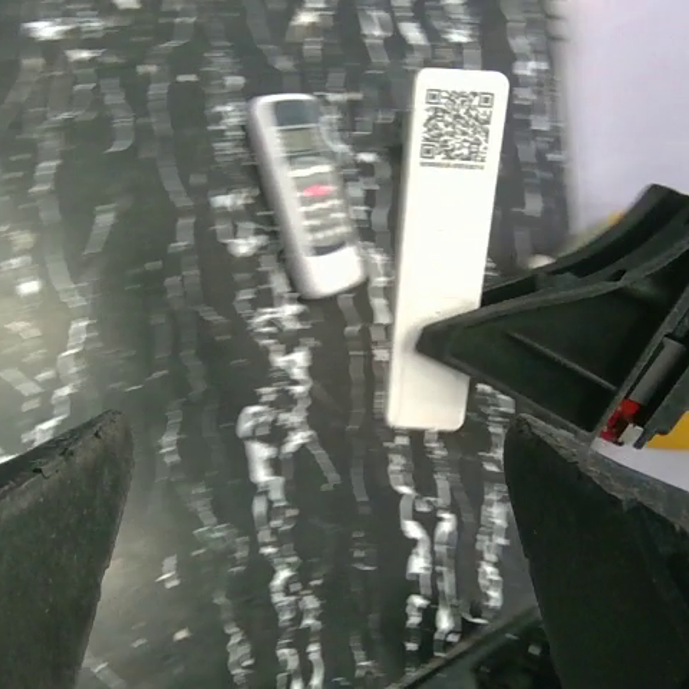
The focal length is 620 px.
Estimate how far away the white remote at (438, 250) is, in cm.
24.9
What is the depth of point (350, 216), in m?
0.462
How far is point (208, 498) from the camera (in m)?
0.351
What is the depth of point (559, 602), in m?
0.116
